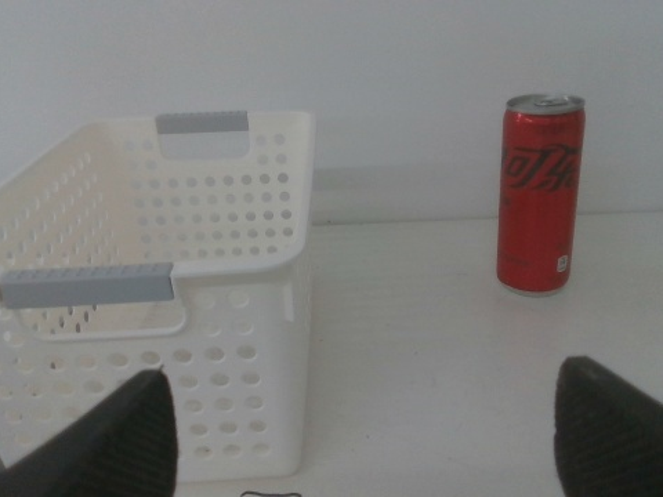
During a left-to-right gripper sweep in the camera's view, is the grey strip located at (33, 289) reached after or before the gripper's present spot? before
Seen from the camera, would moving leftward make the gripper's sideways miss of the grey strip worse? no
